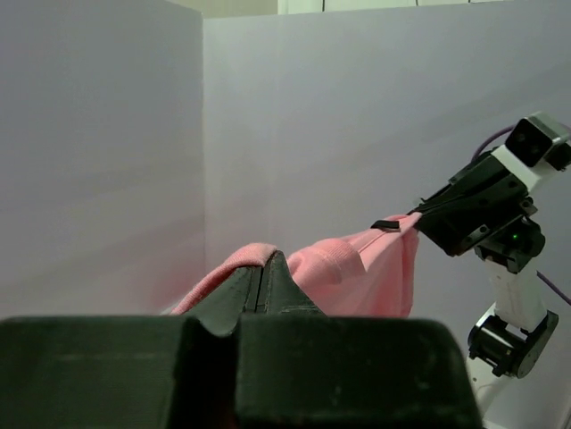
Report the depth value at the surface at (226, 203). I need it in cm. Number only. 109.5
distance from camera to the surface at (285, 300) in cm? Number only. 8.9
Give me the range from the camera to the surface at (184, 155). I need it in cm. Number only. 101.3
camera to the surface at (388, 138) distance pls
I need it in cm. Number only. 80.2
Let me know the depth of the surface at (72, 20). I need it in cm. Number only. 67.4
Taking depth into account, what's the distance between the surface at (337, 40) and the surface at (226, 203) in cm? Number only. 55.4
